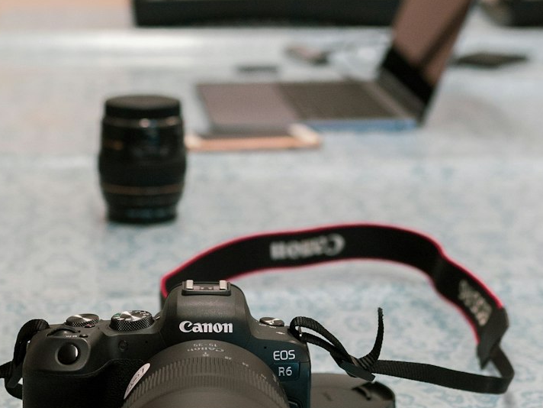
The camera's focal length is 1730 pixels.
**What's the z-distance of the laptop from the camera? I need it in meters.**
1.636 meters.

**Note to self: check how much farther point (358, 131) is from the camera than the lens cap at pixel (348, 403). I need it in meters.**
Point (358, 131) is 0.567 meters farther back.

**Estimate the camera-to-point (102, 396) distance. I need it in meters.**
Depth: 0.838 meters.

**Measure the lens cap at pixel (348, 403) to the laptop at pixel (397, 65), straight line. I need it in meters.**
roughly 0.728 meters

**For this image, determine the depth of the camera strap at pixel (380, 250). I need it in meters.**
Close to 1.138 meters.

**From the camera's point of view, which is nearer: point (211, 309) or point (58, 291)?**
Looks like point (211, 309).

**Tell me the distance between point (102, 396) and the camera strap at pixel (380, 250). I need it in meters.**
~0.349 meters

